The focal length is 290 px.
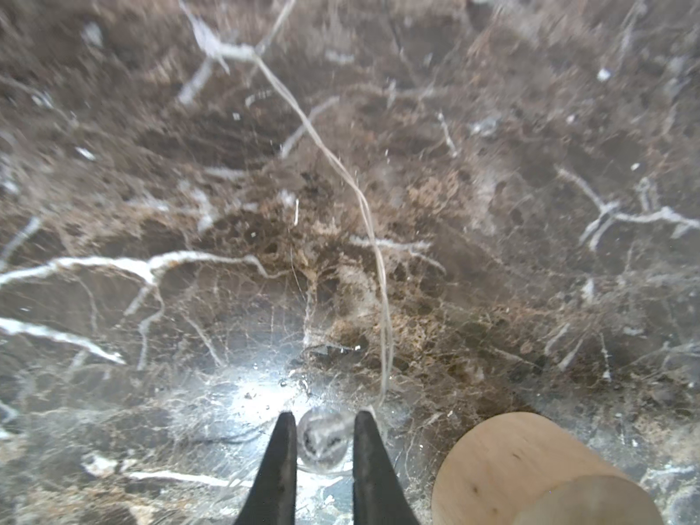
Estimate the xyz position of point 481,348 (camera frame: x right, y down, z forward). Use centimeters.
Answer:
(7.9, 5.0, 19.0)

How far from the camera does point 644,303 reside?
0.216m

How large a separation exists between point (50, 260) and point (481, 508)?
247 mm

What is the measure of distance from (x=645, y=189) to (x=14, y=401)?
1.237 feet

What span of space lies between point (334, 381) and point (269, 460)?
10.1 cm

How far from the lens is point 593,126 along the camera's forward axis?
0.627 ft

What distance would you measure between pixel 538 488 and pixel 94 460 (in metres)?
0.227

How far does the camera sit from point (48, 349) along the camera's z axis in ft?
0.434

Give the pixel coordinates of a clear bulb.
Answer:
(322, 443)

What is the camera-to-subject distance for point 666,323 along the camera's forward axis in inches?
8.74

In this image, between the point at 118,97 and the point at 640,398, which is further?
the point at 640,398

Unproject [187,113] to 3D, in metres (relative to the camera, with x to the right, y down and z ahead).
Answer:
(-0.080, -0.068, 0.137)

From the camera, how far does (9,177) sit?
12.1 centimetres

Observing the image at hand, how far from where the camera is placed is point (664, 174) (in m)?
0.207

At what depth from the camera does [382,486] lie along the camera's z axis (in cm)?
6.6

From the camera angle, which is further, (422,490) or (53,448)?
(422,490)

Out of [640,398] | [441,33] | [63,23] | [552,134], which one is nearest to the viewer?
[63,23]

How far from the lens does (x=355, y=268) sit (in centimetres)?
16.5
